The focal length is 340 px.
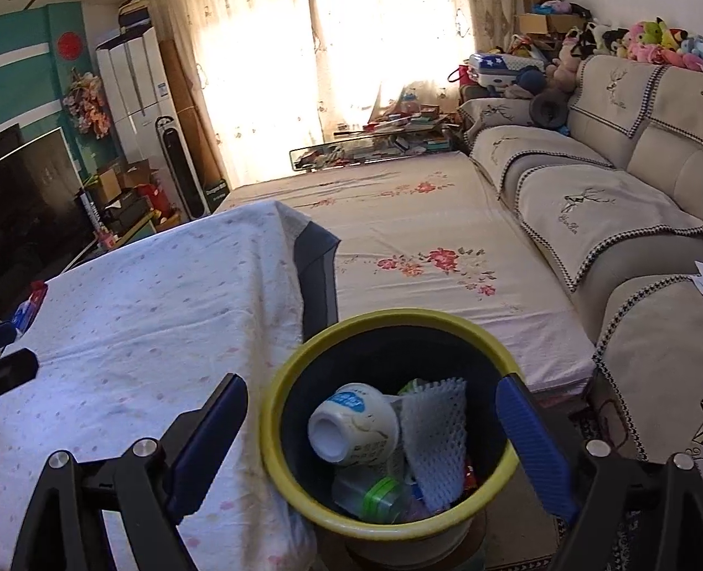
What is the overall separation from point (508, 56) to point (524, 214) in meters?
1.32

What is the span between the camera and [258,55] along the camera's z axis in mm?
2253

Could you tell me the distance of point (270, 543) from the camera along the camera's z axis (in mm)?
183

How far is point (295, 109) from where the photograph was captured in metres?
2.55

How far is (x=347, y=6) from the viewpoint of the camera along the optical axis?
6.502ft

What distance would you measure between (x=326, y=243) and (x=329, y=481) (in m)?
0.38

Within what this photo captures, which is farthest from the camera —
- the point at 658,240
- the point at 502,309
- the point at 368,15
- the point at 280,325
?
the point at 368,15

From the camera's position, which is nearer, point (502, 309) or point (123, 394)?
point (123, 394)

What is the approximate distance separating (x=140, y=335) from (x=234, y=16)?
289.4 centimetres

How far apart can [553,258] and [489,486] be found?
96.3 centimetres

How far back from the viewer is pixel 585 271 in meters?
0.74

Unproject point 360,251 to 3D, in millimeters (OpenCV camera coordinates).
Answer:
(35, -140, 1395)

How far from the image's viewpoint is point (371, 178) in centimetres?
208.5

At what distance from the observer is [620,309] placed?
1.916 ft

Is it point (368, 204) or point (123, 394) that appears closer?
point (123, 394)

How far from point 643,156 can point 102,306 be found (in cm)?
176.7

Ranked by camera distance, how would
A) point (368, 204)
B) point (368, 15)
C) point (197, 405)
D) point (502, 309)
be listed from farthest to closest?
point (368, 15), point (368, 204), point (502, 309), point (197, 405)

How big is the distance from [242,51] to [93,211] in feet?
5.60

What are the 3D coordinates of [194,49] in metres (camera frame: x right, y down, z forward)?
(-1.380, -2.005, 2.163)

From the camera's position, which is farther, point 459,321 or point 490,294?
point 490,294

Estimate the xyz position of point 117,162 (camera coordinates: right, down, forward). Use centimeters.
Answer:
(-167.0, -86.2, 188.3)

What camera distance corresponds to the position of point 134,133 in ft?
6.84

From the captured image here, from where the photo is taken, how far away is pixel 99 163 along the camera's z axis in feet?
6.57
